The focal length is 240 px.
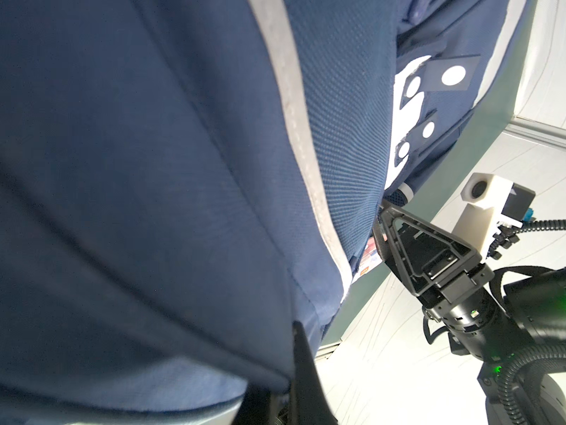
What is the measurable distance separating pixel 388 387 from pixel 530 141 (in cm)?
68.0

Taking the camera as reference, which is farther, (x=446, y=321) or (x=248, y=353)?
(x=446, y=321)

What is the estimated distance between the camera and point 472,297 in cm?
21.4

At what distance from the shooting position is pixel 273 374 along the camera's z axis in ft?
0.23

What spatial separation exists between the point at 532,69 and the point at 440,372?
642 mm

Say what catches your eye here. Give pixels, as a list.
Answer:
- student bag (127, 184)

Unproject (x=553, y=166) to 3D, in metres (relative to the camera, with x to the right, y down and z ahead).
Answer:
(0.621, -0.099, 0.552)

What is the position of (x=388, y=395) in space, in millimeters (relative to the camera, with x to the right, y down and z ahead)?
(278, 451, 640)

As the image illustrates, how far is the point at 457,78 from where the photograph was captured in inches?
7.24

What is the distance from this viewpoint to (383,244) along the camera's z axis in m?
0.25

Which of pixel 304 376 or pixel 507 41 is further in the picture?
pixel 507 41

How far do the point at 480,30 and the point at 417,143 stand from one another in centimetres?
8.1

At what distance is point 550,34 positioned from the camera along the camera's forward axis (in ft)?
1.28

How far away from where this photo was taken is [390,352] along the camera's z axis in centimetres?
66.0

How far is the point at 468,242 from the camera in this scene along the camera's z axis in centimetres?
23.5

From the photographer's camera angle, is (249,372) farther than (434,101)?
No

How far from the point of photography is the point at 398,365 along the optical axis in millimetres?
643

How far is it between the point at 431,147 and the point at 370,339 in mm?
617
